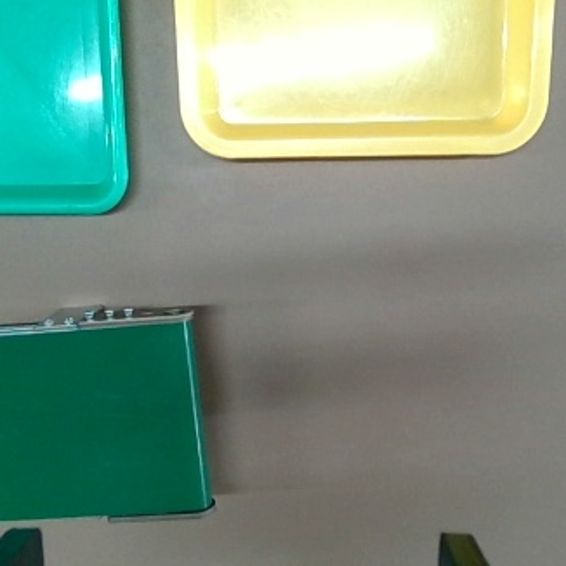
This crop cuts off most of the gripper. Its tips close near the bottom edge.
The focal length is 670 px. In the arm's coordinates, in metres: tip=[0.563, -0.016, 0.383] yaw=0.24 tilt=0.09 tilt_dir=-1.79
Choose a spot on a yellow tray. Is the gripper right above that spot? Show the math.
Yellow tray: at (360, 19)
Going straight down, the gripper lands at: (293, 286)
Offset right in the picture ≈ 0.051 m
Offset up in the picture ≈ 0.201 m
Picture right, in the arm's axes = (cos(yaw), sin(yaw)) = (cos(0.24), sin(0.24)) = (0.971, 0.238)
Picture up, in the arm's axes = (-sin(yaw), cos(yaw)) = (-0.238, 0.971)
Move = offset right × picture right + offset up × picture up = 0.051 × (0.971, 0.238) + 0.201 × (-0.238, 0.971) = (0.002, 0.207) m
New position = tip + move = (0.563, -0.016) + (0.002, 0.207) = (0.565, 0.191) m
Distance to move = √(0.002² + 0.207²) = 0.207 m
Lined up (within 0.02 m)? 0.207 ≥ 0.02, so no
